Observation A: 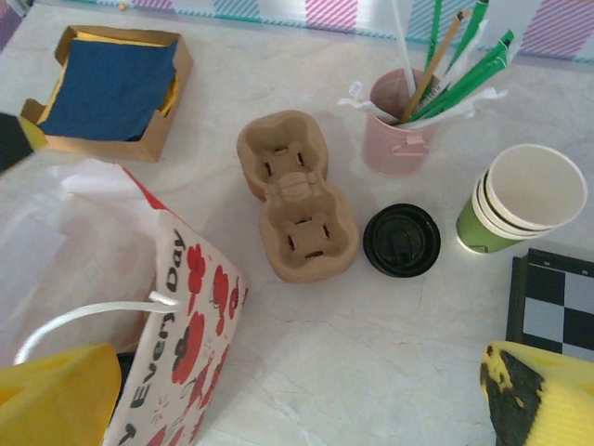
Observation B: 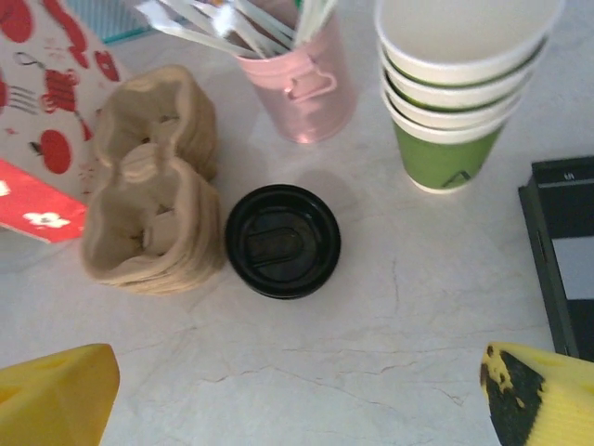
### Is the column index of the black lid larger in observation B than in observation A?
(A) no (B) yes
A

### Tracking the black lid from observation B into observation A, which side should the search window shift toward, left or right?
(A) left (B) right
B

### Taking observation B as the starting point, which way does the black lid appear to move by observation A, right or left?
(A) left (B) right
B

